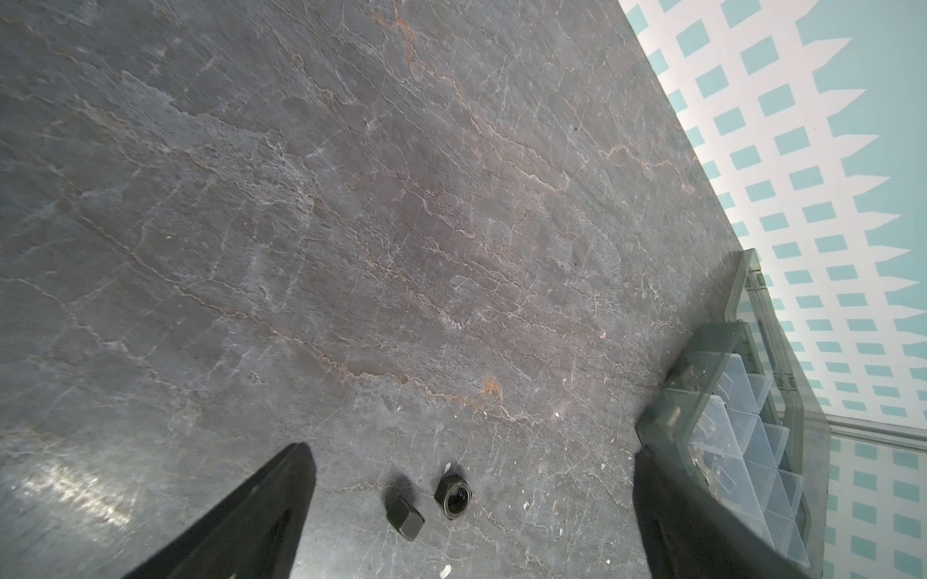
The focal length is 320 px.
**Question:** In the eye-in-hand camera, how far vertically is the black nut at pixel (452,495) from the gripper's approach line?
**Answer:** down: 12.8 cm

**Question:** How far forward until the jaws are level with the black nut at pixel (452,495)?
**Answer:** 7.1 cm

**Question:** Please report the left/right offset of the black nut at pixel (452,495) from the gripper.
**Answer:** left: 1.0 cm

